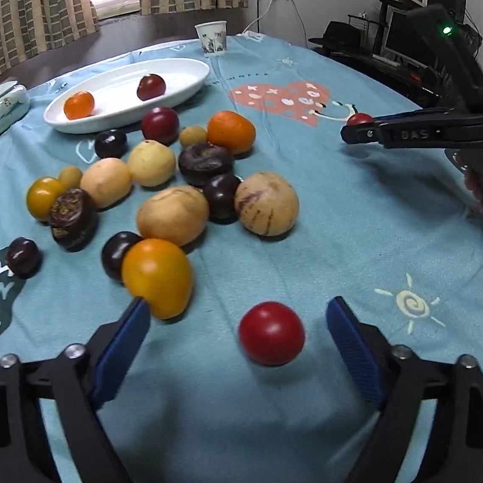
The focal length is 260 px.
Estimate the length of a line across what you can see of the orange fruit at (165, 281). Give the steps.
Actual size ~ 4.1 cm
Edge pixels: (131, 248), (188, 303)
Size in the image = sqrt((188 - 131)**2 + (303 - 248)**2) = 79 px
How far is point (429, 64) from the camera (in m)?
0.872
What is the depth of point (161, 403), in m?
0.102
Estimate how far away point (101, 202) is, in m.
0.183
